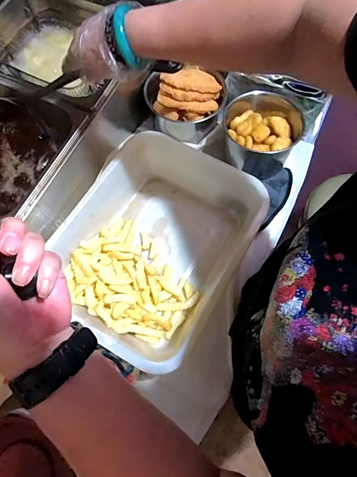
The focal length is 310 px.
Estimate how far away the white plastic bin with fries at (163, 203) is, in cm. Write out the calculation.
Edge pixels: (215, 158), (100, 344)
Physical span ≈ 40.0 cm
Apparent span = √((215 - 100)² + (344 - 158)²) = 219 px
Depth = focal length · physical span / apparent span = 310 · 40.0 / 219 = 56.6 cm
